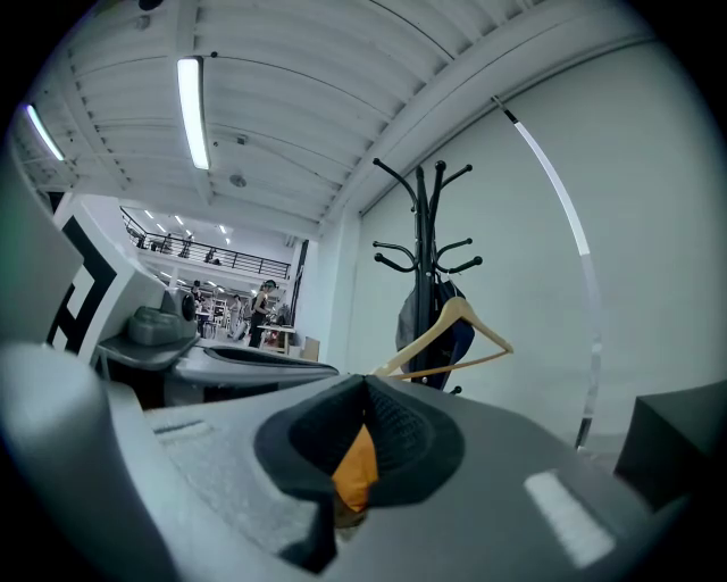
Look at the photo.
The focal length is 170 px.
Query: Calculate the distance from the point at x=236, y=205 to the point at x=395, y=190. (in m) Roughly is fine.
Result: ~2.5 m.
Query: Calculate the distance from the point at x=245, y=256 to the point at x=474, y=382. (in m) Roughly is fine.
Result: ~5.0 m.
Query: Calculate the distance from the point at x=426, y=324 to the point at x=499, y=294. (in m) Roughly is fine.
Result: ~0.5 m.
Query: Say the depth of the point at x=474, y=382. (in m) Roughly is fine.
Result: ~0.6 m.
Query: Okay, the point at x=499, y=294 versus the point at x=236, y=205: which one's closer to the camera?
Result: The point at x=499, y=294.
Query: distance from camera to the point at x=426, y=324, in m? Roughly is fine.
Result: ~0.4 m.
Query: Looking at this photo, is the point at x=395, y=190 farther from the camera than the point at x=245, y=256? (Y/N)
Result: N.
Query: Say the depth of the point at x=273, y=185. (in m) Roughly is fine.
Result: ~2.0 m.
